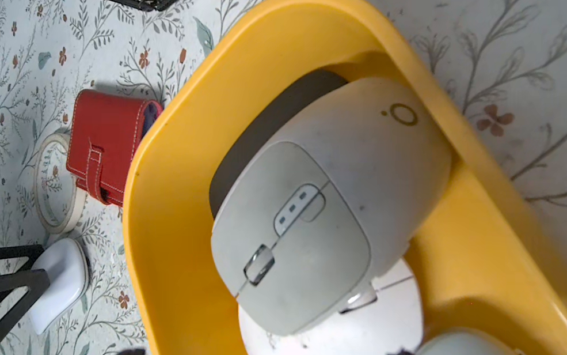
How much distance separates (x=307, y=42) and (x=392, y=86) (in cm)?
4.1

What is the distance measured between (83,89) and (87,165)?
6.8cm

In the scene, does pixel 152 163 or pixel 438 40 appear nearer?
pixel 438 40

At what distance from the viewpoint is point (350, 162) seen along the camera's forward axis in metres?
0.136

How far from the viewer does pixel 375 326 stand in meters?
0.165

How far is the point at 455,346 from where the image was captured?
0.150 metres

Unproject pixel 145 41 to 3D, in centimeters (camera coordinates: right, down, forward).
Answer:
(-10.9, -10.0, 29.3)

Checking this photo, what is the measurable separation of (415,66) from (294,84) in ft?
0.295

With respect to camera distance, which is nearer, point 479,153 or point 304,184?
point 479,153

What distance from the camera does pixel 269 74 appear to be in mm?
180

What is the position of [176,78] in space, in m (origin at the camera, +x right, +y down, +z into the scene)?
(-0.078, -0.068, 0.273)

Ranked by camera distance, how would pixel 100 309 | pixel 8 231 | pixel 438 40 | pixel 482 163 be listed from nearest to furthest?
1. pixel 482 163
2. pixel 438 40
3. pixel 100 309
4. pixel 8 231

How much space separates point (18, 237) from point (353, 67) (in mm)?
440

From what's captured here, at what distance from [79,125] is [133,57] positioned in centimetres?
7.2

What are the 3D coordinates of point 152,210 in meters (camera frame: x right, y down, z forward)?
(-0.070, 0.016, 0.205)

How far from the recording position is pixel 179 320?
0.196 m

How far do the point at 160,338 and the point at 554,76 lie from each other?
19.5cm

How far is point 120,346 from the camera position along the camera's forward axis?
319 mm

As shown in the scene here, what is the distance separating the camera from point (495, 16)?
15.7 cm

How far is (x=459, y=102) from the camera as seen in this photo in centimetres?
16.6

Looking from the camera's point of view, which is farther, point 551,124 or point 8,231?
point 8,231

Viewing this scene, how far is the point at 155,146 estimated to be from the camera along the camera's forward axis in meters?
0.187

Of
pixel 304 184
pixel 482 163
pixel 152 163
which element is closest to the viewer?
pixel 482 163
